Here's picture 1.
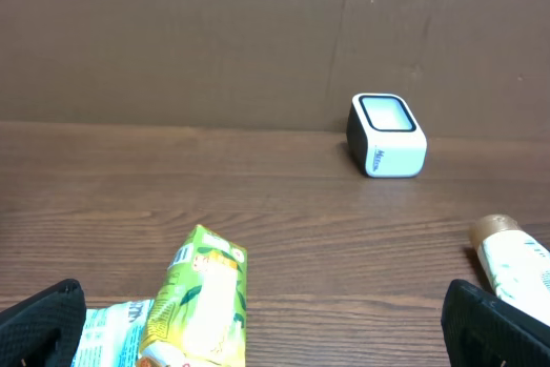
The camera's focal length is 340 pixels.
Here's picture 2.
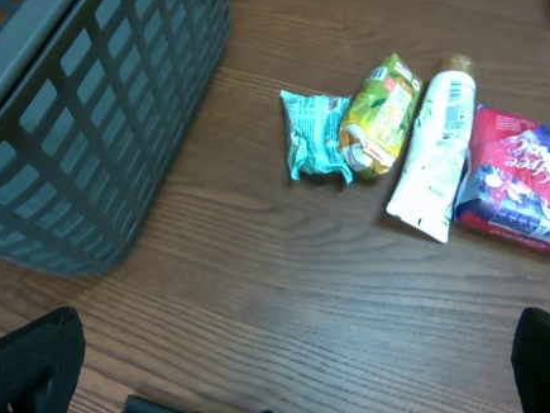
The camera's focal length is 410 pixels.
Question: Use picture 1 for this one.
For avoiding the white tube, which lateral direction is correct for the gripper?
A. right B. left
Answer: B.

